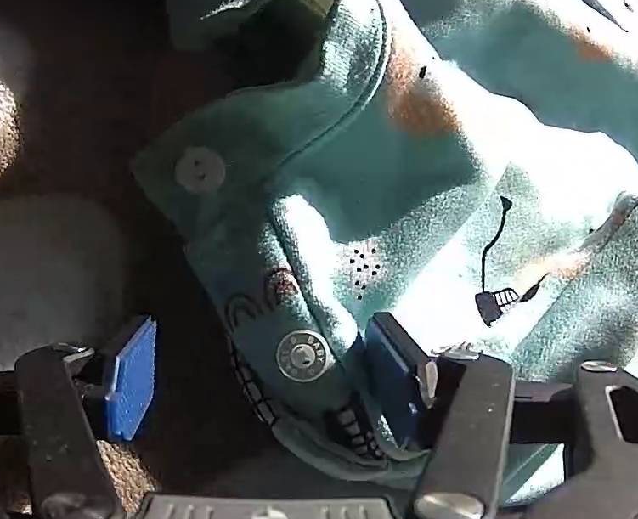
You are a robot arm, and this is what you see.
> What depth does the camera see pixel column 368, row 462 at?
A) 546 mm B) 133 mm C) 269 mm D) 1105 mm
B
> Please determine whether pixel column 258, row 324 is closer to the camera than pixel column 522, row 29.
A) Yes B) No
A
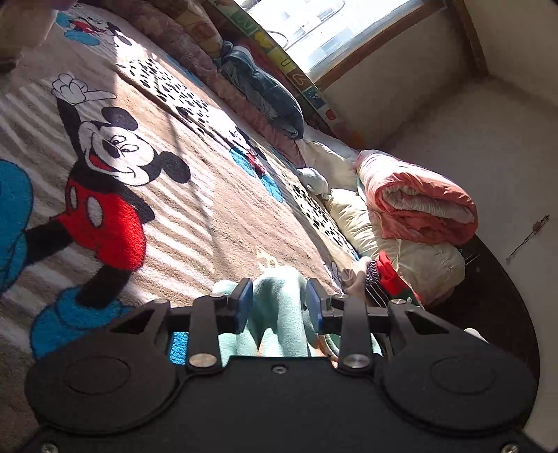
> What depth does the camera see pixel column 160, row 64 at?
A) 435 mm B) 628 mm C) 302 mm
B
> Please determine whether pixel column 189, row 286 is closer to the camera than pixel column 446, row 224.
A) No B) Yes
B
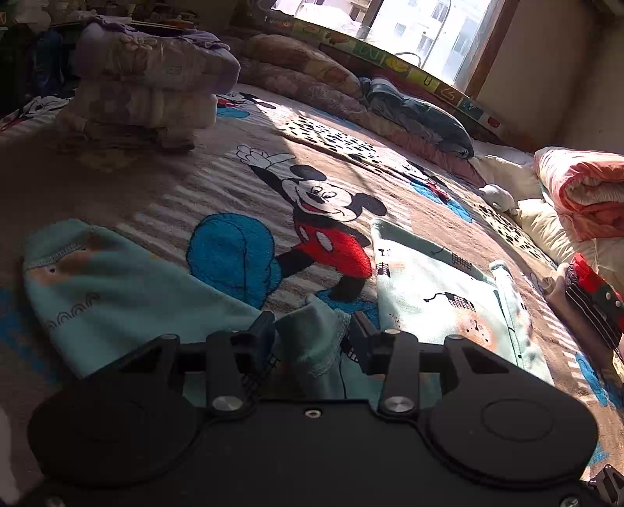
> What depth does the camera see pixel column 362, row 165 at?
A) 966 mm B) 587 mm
B
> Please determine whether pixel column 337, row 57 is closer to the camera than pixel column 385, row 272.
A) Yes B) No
B
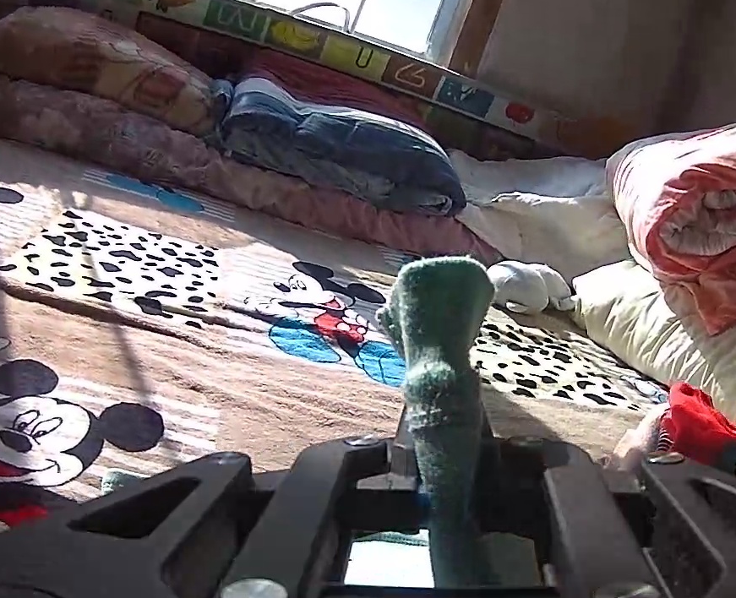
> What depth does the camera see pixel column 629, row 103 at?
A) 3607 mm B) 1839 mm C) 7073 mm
B
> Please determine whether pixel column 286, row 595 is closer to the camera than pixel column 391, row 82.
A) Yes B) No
A
